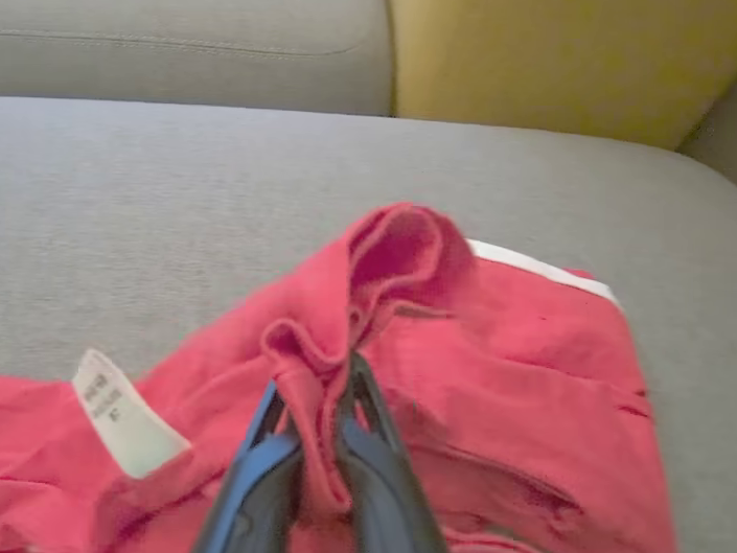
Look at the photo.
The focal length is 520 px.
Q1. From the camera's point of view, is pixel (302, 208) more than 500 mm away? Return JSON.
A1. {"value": false}

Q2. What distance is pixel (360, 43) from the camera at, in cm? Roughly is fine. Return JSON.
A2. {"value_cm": 54}

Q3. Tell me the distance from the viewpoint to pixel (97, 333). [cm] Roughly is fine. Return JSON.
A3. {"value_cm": 26}

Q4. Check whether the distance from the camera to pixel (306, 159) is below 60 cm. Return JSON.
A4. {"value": true}

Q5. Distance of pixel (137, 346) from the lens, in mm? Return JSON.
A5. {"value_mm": 262}

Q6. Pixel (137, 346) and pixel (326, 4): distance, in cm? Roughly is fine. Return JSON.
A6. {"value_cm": 43}

